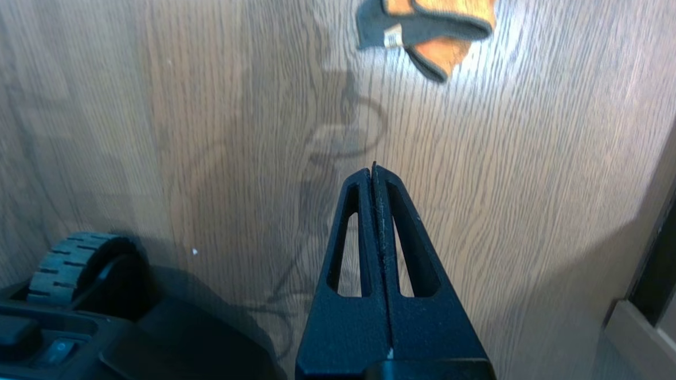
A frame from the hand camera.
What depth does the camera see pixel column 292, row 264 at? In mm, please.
Roughly 510 mm.

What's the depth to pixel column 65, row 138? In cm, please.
Roughly 46.6 cm.

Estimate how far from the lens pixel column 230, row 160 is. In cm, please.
Roughly 46.0 cm.

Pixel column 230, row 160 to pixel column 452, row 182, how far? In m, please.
Roughly 0.275 m.

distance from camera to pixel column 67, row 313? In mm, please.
Roughly 352 mm.

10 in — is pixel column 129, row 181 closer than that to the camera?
No.

